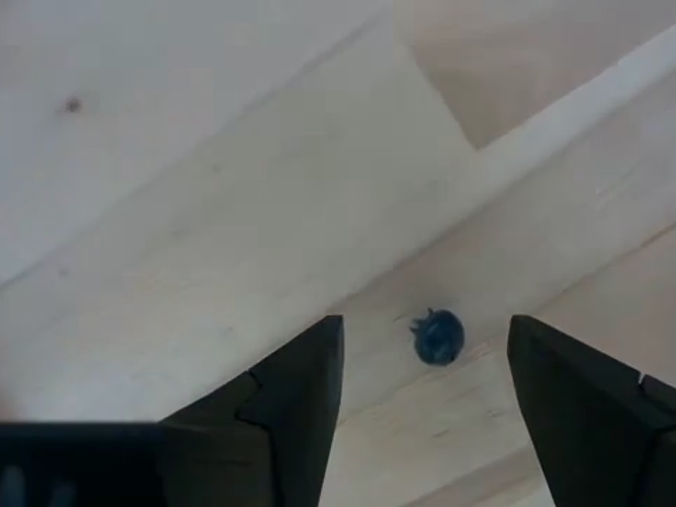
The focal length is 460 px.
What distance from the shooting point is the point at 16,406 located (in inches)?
6.11

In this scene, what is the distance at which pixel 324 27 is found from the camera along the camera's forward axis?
13.2cm

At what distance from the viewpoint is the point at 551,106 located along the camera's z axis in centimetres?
12.3

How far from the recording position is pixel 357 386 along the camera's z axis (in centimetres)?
13.7

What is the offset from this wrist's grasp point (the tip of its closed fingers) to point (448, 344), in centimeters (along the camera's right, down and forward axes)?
(1.3, 0.6, 1.9)

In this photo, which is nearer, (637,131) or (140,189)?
(637,131)

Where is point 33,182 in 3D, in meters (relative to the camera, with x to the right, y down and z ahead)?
(-0.095, -0.022, 0.149)

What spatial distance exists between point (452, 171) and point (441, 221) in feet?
0.049

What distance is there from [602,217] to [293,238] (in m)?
0.089

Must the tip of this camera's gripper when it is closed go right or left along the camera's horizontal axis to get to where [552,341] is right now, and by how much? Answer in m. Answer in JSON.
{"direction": "right", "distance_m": 0.023}

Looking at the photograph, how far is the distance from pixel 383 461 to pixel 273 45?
12.8 cm

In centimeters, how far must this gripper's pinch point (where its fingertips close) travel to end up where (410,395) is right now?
3.4

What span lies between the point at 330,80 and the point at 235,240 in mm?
54

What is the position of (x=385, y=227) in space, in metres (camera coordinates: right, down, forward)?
(0.014, -0.008, 0.133)

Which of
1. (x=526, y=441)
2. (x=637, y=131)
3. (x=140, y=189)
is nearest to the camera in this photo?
(x=526, y=441)

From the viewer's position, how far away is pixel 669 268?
4.73 inches

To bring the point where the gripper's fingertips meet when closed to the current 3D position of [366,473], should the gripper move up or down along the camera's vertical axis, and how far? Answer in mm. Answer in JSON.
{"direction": "down", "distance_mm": 47}

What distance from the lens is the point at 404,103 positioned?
129 mm

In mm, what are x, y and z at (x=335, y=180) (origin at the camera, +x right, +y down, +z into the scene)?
(0, -21, 134)

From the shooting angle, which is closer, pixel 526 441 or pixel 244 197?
pixel 526 441

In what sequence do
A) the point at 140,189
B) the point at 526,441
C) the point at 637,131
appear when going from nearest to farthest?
1. the point at 526,441
2. the point at 637,131
3. the point at 140,189

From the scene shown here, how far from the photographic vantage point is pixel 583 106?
122mm

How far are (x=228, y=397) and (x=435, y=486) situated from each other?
95mm

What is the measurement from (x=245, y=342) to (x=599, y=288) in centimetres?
10.5

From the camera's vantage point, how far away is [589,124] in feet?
0.399

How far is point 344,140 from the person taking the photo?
0.133 metres

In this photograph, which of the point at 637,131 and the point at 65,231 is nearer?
the point at 637,131
